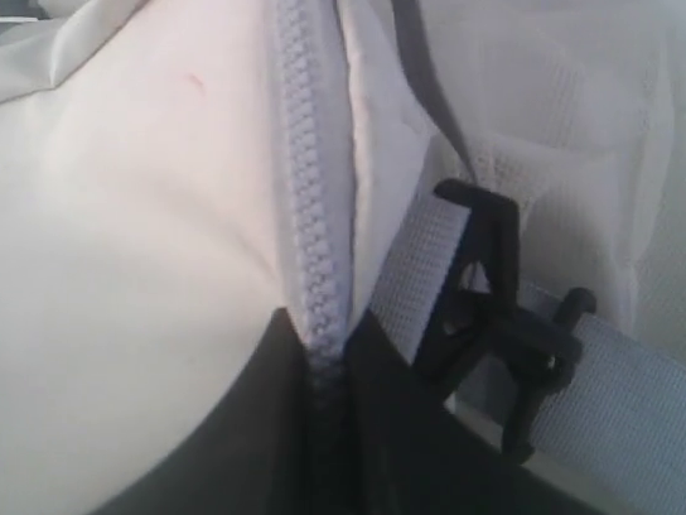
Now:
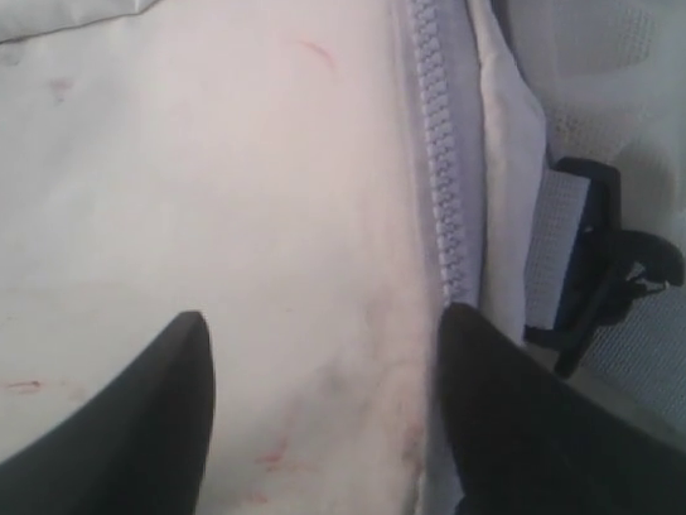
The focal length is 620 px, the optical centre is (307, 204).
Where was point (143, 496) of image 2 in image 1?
on the gripper
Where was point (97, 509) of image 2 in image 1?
on the gripper
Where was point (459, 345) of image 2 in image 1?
on the gripper
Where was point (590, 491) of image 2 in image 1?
on the gripper
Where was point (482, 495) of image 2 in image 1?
on the gripper
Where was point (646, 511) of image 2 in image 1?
on the gripper
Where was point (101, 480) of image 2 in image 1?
on the gripper
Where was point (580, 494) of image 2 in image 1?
on the gripper
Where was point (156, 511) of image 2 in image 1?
on the gripper
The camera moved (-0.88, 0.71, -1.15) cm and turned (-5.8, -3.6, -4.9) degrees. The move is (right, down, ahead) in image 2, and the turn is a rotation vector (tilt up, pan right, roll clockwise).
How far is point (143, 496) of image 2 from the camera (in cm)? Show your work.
Match in image 1: it moves with the camera, so can't triangulate
Depth ≈ 8.0 cm
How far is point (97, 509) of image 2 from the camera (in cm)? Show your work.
Match in image 1: it moves with the camera, so can't triangulate
Depth ≈ 6.4 cm
